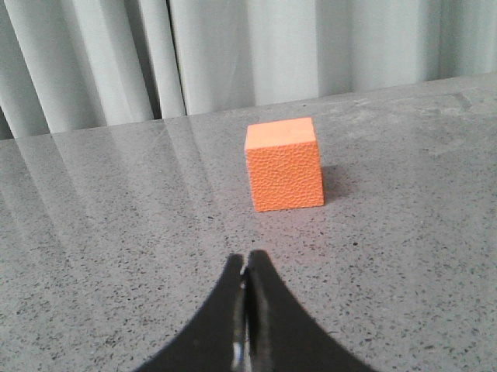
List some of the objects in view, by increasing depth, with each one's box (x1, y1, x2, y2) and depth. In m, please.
1. orange cube: [245, 117, 324, 212]; 0.307 m
2. white curtain: [0, 0, 497, 138]; 0.669 m

